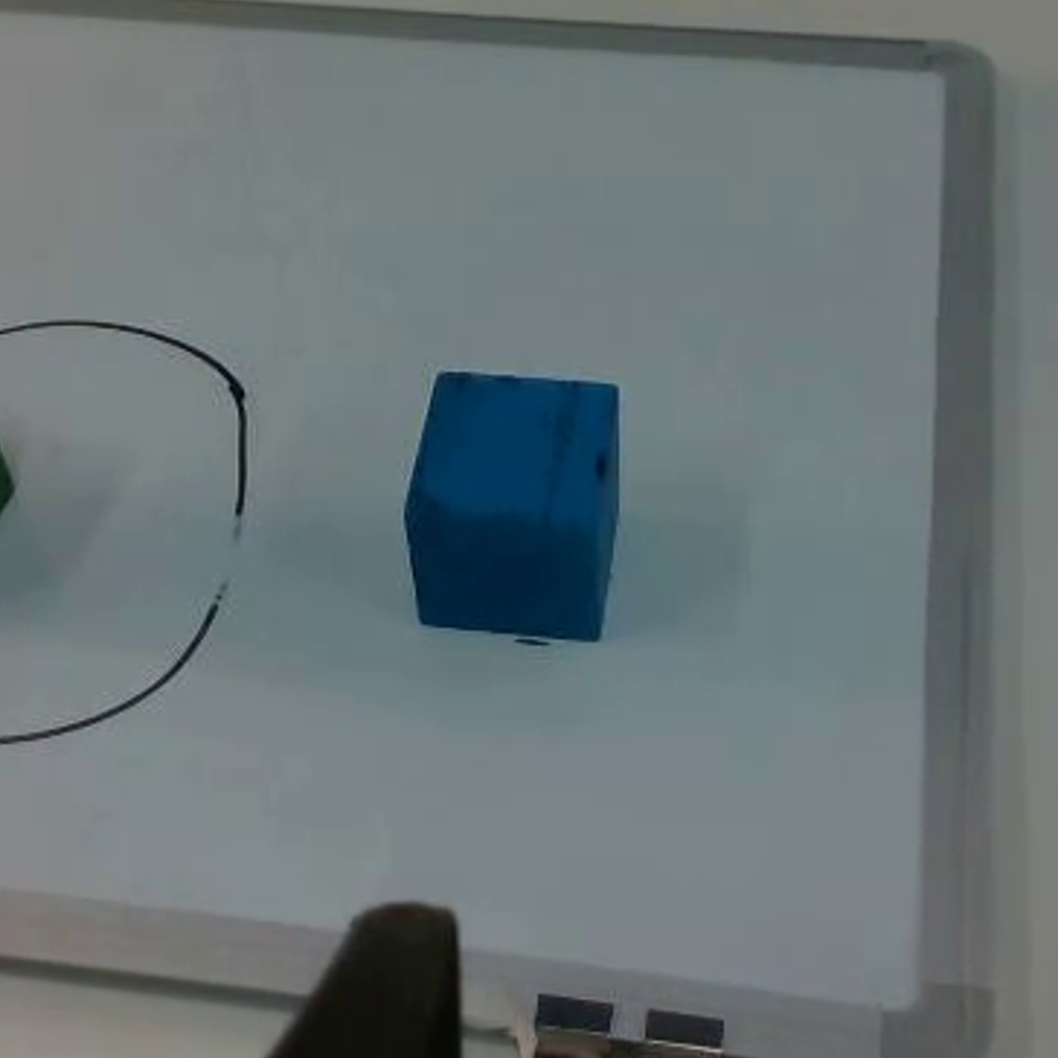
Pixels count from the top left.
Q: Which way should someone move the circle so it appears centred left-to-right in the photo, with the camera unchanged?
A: right
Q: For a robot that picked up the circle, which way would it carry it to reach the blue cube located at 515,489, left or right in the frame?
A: right
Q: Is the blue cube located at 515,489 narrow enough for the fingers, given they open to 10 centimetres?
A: Yes
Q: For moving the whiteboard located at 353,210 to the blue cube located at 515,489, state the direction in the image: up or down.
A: down
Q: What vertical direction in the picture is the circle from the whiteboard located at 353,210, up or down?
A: down
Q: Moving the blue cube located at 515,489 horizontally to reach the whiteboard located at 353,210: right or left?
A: left
